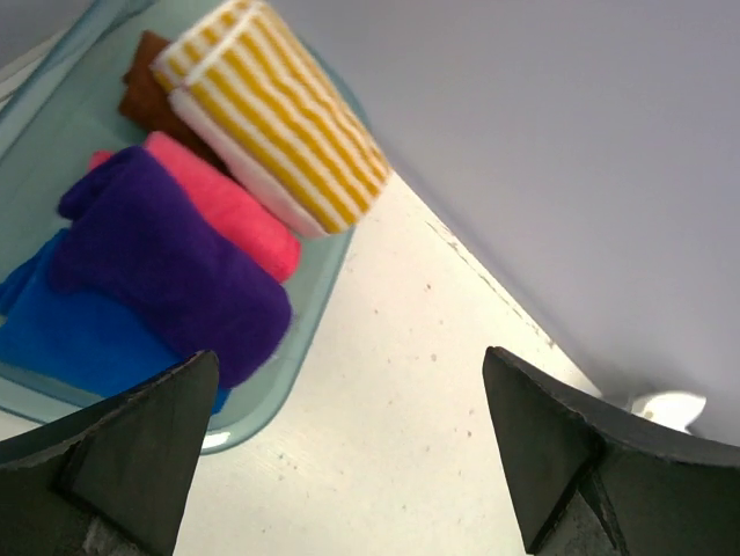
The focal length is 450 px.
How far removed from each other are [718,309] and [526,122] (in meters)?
0.32

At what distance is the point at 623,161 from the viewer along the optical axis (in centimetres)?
41.8

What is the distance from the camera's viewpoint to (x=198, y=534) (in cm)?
36.9

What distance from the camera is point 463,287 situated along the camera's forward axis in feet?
1.95

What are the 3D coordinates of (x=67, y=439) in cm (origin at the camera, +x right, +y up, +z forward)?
(-5.4, -2.9, 8.0)

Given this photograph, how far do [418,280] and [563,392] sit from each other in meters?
0.45

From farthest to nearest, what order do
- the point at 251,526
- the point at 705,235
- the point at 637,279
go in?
the point at 637,279
the point at 705,235
the point at 251,526

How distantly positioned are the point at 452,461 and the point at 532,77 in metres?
0.42

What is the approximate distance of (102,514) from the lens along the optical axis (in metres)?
0.08

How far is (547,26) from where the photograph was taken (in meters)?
0.35

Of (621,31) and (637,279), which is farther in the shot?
(637,279)

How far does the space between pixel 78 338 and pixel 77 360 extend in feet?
0.05

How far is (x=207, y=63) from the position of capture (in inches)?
11.76

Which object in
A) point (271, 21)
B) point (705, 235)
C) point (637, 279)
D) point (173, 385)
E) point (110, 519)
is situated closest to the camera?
point (110, 519)

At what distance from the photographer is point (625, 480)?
0.07 m

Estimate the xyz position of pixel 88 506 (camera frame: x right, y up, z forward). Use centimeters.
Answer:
(-5.0, -4.1, 8.0)

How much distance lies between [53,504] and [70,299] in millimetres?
252

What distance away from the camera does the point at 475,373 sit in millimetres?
578

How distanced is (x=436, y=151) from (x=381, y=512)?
39.7cm

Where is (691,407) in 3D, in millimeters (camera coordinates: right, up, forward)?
(475, -191, 650)

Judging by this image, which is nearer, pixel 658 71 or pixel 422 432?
pixel 658 71

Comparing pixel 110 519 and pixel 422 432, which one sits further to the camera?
pixel 422 432

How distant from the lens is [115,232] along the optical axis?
0.807 ft
